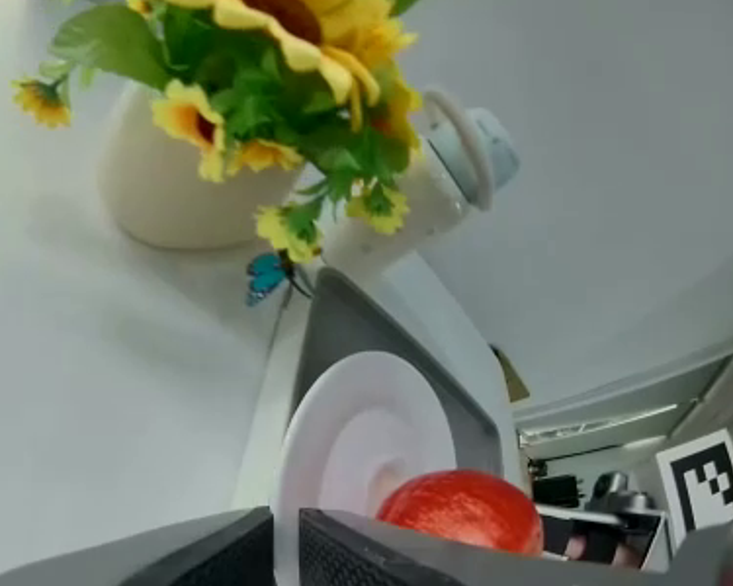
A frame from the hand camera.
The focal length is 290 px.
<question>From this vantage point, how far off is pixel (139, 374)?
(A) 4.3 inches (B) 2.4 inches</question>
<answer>(A) 4.3 inches</answer>
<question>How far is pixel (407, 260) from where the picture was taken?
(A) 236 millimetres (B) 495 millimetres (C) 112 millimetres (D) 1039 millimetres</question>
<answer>(B) 495 millimetres</answer>
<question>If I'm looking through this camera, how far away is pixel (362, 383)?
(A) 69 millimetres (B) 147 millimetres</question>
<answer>(B) 147 millimetres</answer>
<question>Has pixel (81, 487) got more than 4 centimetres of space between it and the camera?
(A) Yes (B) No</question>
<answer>(A) Yes</answer>
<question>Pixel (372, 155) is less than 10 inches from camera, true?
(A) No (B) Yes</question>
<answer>(B) Yes</answer>
